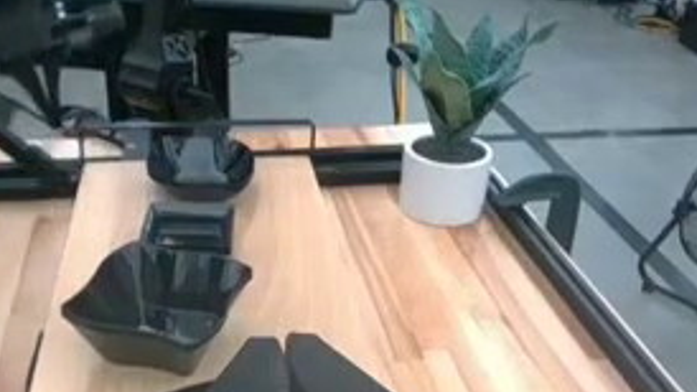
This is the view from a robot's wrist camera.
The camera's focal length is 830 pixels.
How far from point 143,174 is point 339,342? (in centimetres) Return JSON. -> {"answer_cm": 26.3}
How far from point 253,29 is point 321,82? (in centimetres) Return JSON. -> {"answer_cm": 234.0}
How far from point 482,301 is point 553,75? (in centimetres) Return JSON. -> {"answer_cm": 342.6}
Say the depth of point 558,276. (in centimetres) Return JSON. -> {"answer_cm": 85.0}
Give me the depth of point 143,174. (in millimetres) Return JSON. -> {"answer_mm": 668}
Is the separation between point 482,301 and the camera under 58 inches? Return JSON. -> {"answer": true}
